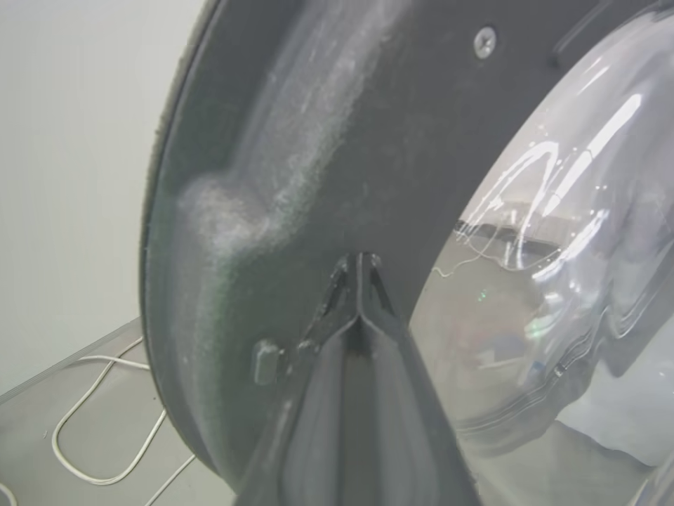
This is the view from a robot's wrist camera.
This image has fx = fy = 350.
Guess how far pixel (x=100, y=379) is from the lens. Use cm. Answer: 79.0
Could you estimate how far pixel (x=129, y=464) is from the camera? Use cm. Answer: 62.2
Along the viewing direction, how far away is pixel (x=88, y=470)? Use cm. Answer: 61.8
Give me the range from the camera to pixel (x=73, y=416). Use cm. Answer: 71.7
